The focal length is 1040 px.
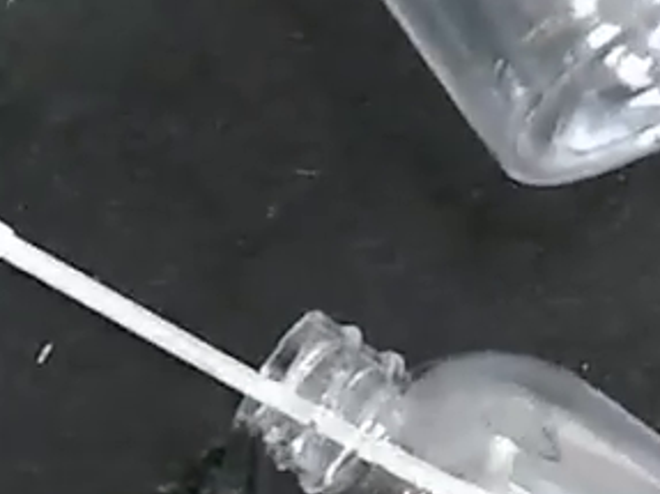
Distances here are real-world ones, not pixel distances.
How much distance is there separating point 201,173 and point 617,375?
0.203 feet

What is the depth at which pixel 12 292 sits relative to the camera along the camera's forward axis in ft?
0.463

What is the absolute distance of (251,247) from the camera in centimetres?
13.7

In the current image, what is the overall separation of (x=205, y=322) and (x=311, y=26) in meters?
0.042

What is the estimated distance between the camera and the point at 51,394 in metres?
0.146

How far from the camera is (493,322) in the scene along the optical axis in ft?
0.455

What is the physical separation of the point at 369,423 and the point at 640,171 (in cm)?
5.1

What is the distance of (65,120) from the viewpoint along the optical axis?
13.3 cm

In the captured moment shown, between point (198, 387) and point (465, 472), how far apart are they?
48 mm

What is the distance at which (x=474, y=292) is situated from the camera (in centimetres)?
13.8

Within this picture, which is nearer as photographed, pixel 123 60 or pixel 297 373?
pixel 297 373

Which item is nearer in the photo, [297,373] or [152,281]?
[297,373]

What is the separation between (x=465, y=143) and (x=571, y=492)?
45 millimetres

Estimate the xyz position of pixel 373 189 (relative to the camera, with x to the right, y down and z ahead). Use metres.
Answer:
(0.006, -0.007, 0.133)

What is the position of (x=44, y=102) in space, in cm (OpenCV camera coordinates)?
(-3.5, -1.8, 13.2)

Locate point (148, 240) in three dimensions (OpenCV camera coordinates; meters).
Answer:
(-0.024, -0.001, 0.137)

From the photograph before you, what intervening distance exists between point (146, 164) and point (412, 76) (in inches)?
1.39

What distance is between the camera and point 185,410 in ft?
0.479

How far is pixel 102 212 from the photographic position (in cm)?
13.6

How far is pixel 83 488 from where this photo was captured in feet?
0.496
